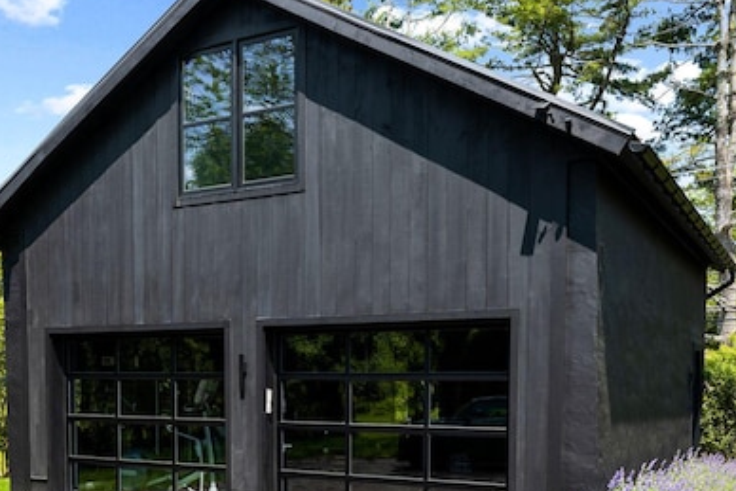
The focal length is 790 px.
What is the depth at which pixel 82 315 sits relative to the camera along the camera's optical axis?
34.5ft

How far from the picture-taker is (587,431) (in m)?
7.23

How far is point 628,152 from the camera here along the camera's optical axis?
23.1 ft

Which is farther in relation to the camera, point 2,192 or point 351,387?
point 2,192

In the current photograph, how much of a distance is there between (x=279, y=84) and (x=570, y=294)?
14.0ft

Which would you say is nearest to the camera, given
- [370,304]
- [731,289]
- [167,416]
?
[370,304]

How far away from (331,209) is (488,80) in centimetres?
230

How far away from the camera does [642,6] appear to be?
26.3m

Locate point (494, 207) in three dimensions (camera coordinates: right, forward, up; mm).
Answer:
(1262, 7915, 380)

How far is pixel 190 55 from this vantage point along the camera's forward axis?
1003cm

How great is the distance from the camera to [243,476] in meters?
9.11

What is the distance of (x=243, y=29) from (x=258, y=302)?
3.37 m

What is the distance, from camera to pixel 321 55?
907 cm

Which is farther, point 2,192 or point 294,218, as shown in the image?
point 2,192

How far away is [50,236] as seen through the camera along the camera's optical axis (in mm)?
10847

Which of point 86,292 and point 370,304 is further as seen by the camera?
point 86,292

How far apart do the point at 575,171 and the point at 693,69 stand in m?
22.9

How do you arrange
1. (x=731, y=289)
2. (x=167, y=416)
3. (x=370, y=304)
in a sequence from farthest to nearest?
(x=731, y=289), (x=167, y=416), (x=370, y=304)

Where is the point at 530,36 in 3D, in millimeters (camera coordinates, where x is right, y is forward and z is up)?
(5546, 27126, 7150)

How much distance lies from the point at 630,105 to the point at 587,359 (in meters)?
23.1

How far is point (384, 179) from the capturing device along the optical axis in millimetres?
8530

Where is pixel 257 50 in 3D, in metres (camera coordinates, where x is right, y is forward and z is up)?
(-1.36, 9.61, 2.39)

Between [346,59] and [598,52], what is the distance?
20.5 meters
